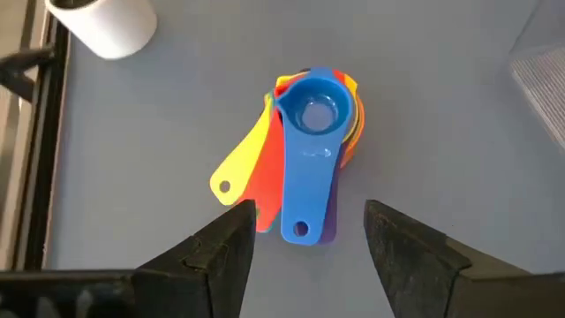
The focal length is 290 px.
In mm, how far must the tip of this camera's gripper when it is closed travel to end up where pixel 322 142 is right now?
106

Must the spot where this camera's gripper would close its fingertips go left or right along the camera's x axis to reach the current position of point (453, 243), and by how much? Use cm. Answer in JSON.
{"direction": "right", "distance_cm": 3.2}

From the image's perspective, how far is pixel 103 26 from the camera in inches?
12.98

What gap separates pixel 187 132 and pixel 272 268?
0.170 m

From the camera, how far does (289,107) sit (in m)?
0.224

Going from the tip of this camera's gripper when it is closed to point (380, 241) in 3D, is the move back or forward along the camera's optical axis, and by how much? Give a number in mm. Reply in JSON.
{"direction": "back", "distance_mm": 19}

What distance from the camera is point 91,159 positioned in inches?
12.52

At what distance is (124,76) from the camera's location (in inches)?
14.08

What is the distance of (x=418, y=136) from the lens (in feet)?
0.892

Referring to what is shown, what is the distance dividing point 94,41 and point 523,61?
0.480 m

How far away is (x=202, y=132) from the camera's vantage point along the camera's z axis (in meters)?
0.311

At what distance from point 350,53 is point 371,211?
0.266 meters

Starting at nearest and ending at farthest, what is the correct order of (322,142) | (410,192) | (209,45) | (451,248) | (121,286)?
1. (121,286)
2. (451,248)
3. (322,142)
4. (410,192)
5. (209,45)

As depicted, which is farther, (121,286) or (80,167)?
(80,167)

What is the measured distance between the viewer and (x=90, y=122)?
0.338m

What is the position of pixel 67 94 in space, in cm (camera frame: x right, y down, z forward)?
(-27.7, -8.5, 36.0)

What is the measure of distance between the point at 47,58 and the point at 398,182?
44.8 centimetres

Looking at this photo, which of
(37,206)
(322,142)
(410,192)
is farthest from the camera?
(37,206)

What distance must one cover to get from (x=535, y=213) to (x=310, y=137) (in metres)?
0.198

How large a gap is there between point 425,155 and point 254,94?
7.33 inches

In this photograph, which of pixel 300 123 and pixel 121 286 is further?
pixel 300 123

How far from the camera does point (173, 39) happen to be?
37.0cm

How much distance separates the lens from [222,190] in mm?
230

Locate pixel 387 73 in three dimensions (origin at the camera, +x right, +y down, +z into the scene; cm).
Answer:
(10.9, -9.4, 30.3)

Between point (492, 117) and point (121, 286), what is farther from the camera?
point (492, 117)

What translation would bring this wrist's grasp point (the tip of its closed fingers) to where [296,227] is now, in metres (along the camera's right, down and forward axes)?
(-0.002, 0.028, 0.097)

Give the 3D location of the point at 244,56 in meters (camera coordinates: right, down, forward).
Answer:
(-0.049, -0.125, 0.341)
